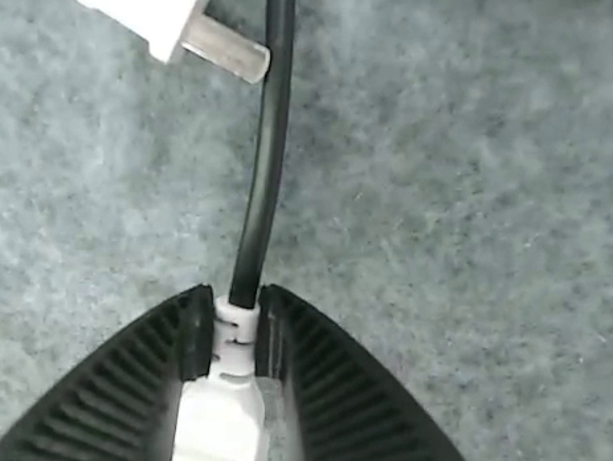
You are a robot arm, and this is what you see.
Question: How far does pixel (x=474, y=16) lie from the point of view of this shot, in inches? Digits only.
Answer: 5.0

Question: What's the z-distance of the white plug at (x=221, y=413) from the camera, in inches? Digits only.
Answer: 5.1

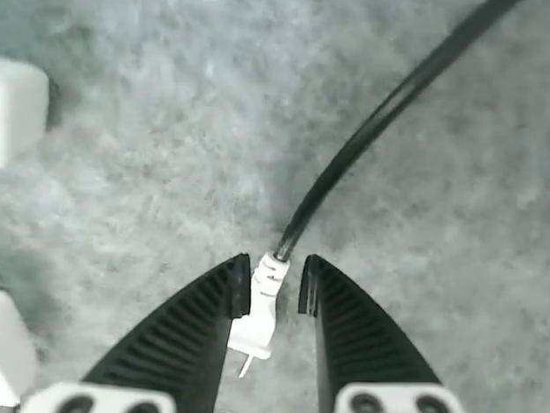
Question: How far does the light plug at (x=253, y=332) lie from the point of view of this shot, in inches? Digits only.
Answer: 6.0

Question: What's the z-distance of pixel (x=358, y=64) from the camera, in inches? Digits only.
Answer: 4.6

